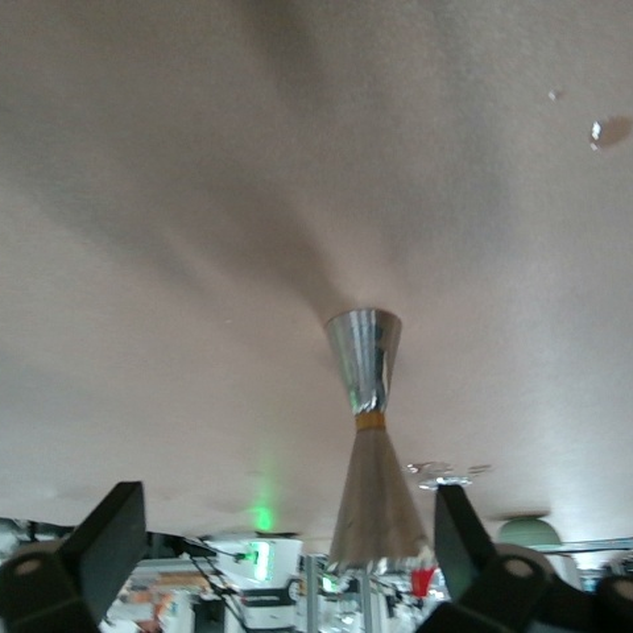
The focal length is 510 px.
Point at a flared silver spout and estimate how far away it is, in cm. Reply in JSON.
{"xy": [380, 533], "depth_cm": 20.0}
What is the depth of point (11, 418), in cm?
39.1
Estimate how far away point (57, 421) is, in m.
0.400
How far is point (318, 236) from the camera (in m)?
0.202
